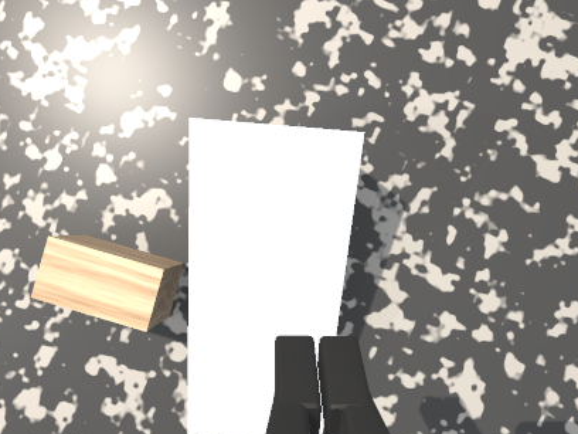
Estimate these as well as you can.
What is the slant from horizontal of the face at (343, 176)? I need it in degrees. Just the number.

25

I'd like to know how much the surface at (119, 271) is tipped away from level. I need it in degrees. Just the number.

0

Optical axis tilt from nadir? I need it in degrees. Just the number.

1

